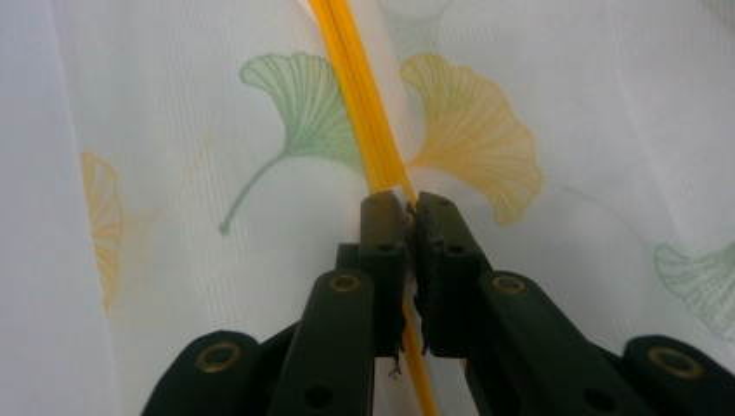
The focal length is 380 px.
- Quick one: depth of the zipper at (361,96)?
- 12.5 cm
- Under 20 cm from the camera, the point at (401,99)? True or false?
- True
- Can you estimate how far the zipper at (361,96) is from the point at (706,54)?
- 12.0 cm
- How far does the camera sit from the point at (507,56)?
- 12.9 cm
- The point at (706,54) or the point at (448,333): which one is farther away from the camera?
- The point at (706,54)
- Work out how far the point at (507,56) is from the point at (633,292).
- 8.6 cm
